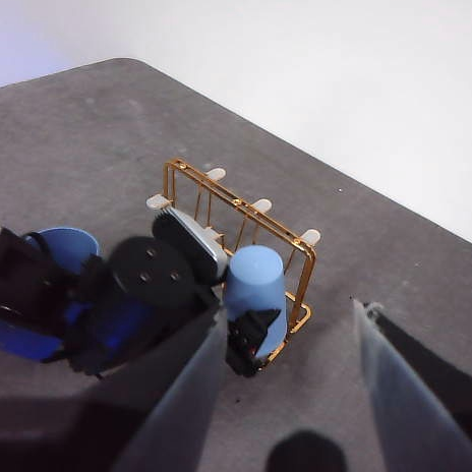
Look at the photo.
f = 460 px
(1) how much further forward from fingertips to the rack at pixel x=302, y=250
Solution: about 13.7 inches
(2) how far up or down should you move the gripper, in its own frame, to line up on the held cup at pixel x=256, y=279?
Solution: 3.6 inches down
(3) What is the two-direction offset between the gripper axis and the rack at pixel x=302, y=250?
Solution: 0.1 inches right / 5.4 inches down
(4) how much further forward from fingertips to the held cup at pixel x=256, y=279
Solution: about 7.8 inches
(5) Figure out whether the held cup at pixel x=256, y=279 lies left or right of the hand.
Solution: left
